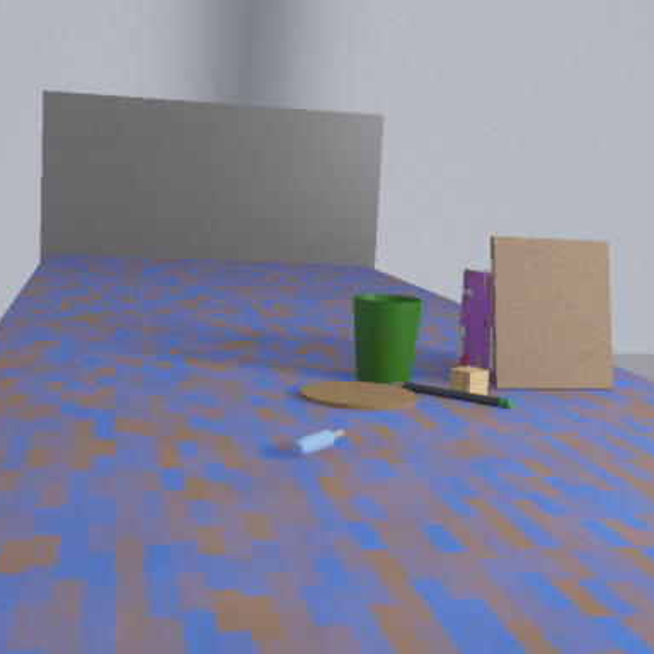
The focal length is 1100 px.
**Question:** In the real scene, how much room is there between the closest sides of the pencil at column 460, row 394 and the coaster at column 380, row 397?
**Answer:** 0.005 metres

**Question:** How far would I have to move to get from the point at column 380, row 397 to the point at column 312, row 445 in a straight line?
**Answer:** 0.165 metres

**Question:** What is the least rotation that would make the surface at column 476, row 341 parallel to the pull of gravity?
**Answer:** 0°

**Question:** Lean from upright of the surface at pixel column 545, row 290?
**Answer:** 13°

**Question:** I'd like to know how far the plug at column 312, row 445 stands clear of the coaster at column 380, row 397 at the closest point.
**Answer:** 0.091 metres

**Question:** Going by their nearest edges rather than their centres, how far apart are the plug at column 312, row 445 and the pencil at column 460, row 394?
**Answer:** 0.164 metres

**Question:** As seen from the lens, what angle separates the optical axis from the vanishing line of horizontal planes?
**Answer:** 8°

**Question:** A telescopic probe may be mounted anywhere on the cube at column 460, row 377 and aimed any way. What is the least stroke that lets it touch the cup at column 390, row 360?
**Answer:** 0.045 metres

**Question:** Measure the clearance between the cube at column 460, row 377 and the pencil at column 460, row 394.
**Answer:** 0.006 metres

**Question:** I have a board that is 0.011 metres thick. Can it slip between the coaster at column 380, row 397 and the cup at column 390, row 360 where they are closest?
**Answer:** Yes

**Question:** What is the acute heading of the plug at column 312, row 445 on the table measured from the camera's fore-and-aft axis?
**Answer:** 29°

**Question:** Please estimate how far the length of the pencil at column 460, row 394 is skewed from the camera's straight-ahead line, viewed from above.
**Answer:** 56°

